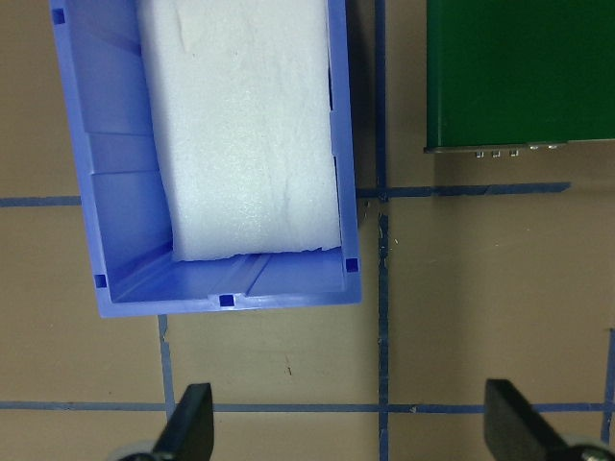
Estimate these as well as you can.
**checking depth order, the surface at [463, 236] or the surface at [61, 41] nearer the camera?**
It's the surface at [61, 41].

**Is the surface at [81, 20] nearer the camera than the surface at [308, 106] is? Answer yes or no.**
Yes

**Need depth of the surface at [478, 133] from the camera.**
36.5 centimeters from the camera.

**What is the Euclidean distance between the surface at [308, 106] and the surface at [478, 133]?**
Around 14.9 centimeters.

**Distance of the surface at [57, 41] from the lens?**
Approximately 31.2 centimeters.

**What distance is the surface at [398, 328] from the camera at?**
Looks like 47.1 centimeters.

